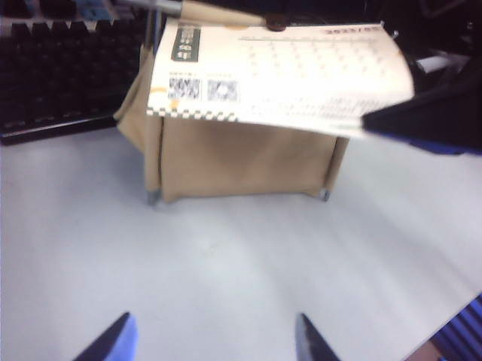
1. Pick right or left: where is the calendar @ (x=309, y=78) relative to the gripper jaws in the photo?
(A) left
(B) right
(B)
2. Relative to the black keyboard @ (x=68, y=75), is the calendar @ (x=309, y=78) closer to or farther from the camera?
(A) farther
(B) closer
(B)
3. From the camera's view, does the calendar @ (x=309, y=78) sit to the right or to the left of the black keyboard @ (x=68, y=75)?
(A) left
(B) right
(B)
